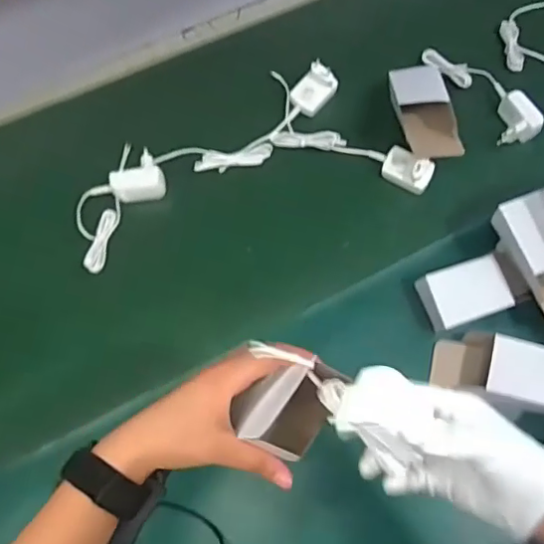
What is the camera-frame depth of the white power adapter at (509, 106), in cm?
77.7
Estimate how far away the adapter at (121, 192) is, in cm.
69.2
